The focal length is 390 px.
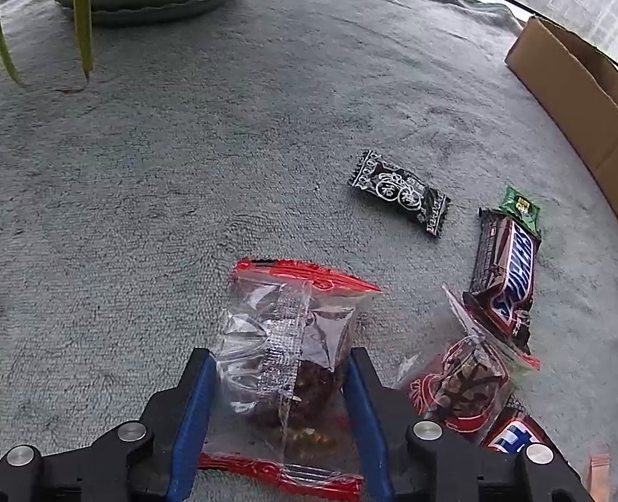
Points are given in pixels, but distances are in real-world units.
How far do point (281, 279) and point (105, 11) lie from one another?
22.0 centimetres

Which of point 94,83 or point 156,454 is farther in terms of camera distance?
point 94,83

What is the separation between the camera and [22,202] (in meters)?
0.135

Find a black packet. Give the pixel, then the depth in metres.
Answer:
(403,191), 0.176 metres

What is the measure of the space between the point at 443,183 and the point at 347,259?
0.268 ft

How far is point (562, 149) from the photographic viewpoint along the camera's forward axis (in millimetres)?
271

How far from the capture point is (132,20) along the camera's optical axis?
20.8 centimetres

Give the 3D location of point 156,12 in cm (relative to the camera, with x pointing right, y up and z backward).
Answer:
(-9.9, 16.2, -20.8)

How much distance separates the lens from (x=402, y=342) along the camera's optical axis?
5.82 inches

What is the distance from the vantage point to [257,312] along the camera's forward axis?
123mm

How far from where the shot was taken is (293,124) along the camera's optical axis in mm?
194

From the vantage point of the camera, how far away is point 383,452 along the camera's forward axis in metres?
0.075

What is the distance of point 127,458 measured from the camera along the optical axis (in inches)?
2.54

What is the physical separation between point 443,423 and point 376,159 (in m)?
0.128

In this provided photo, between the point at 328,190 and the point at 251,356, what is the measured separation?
0.091 meters

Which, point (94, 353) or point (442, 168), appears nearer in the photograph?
point (94, 353)

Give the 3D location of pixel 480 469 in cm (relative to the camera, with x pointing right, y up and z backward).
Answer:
(3.8, -4.7, -6.8)

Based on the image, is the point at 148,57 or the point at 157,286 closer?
the point at 157,286

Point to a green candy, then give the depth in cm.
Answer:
(522, 207), 19.5 cm
